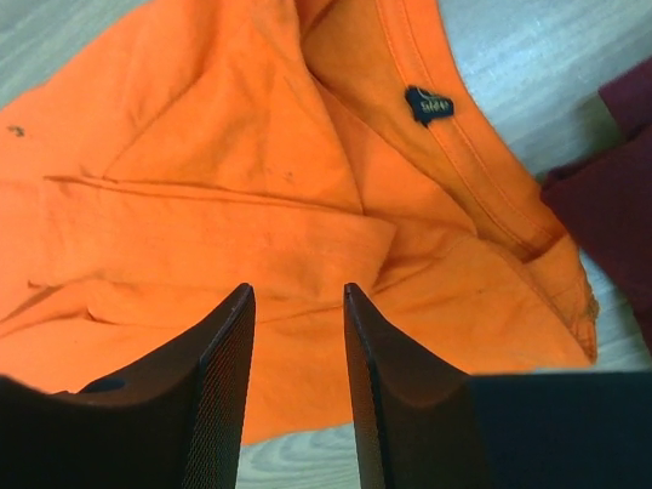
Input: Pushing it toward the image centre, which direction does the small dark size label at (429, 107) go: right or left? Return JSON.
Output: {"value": "left"}
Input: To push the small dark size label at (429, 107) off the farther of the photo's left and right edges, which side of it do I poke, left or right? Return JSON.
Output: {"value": "right"}
